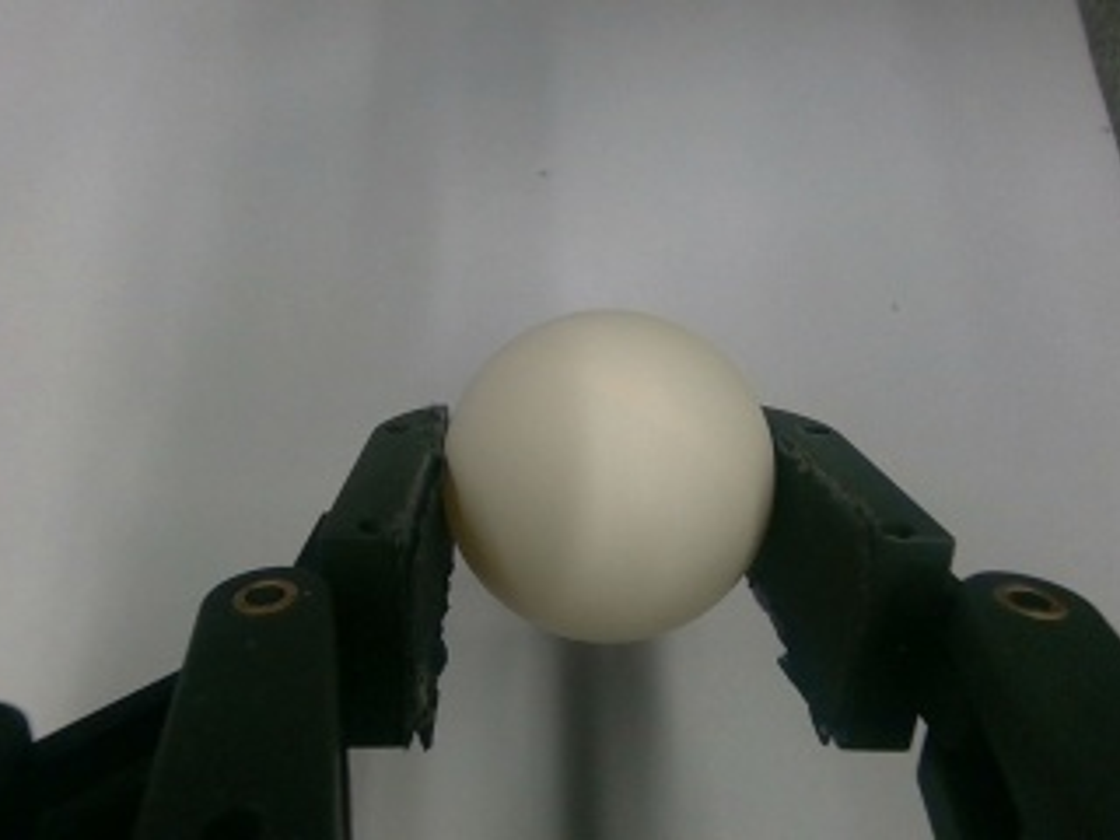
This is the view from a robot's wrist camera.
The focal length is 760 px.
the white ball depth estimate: 8.0 cm
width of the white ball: 3.7 cm
